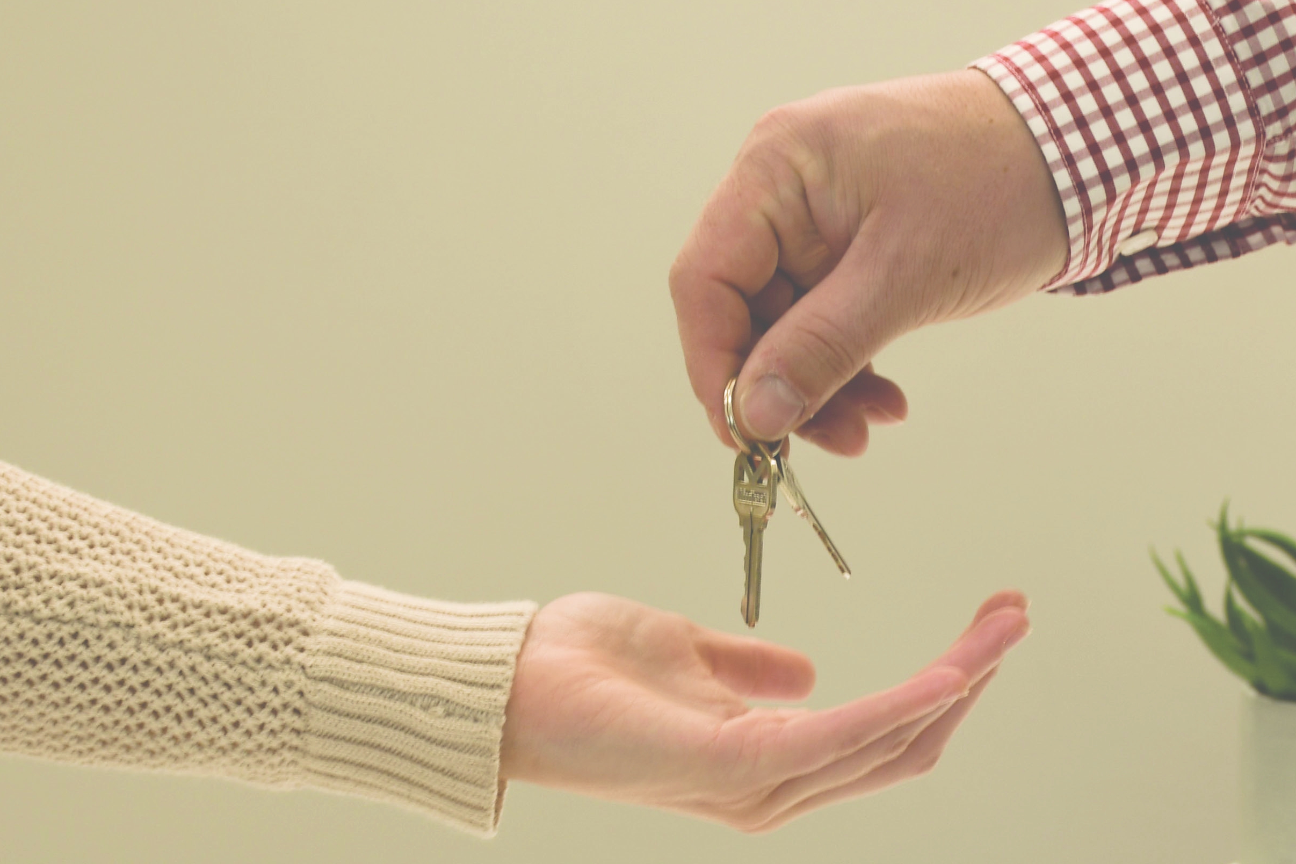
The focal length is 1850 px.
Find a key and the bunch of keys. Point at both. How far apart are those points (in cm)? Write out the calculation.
Key: pixel (753, 522), depth ≈ 61.8 cm
Bunch of keys: pixel (765, 500), depth ≈ 60.4 cm
Offset across the image ≈ 0.9 cm
Depth offset = 61.8 − 60.4 = 1.4 cm
Distance = √(offset across the image² + depth offset²) = √(0.9² + 1.4²) = 1.7 cm
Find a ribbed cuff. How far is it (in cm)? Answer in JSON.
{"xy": [412, 700], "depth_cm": 66.4}
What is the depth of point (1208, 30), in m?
0.607
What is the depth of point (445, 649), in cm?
68.0
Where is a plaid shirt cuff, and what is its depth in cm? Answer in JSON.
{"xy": [1142, 135], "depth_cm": 59.8}
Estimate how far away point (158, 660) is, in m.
0.656
